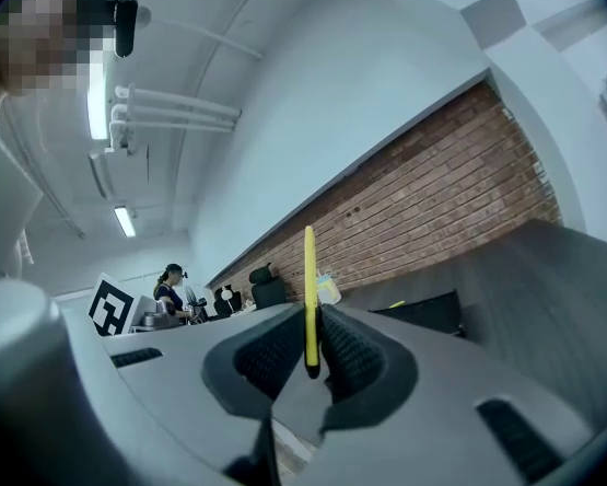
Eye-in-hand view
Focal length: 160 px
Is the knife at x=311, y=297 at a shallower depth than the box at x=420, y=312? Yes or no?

yes

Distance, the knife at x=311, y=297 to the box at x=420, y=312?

13.4 in

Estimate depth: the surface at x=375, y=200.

35.9 in

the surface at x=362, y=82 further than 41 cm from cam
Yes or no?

yes

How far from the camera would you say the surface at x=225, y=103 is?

60.4 in

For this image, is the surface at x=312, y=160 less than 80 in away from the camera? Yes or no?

yes

